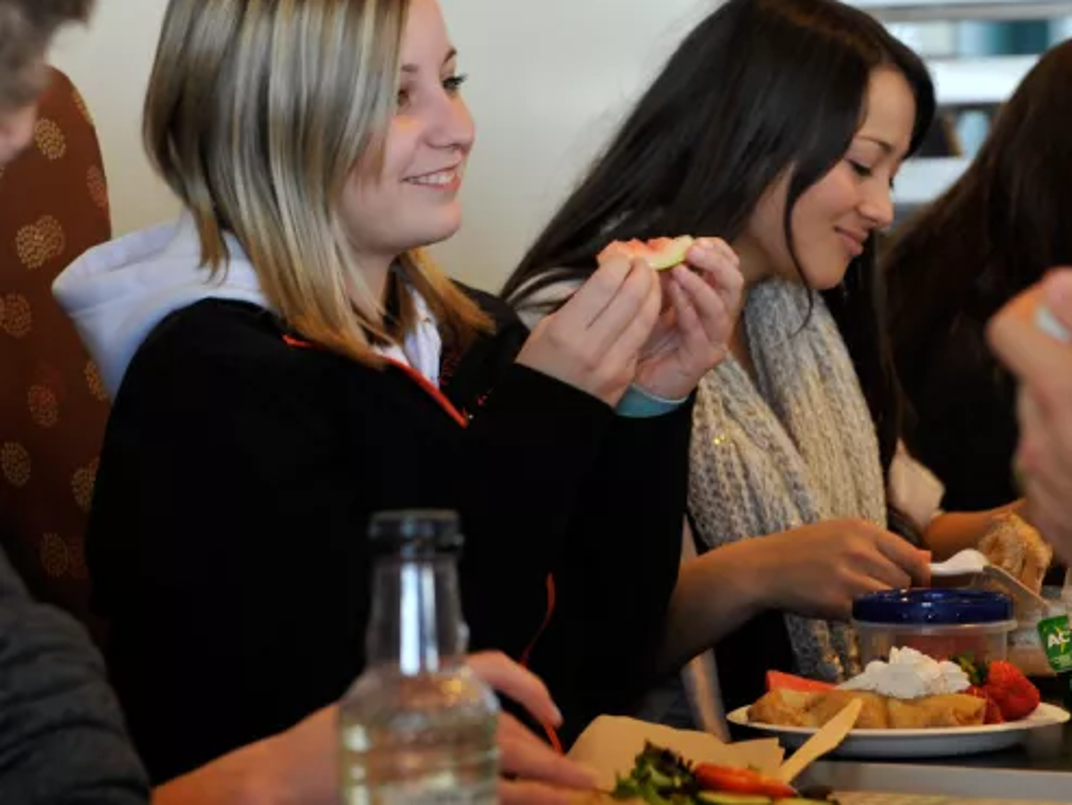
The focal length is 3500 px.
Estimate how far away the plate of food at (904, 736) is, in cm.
215.0
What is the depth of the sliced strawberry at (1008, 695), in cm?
219.4
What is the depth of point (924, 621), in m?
2.252
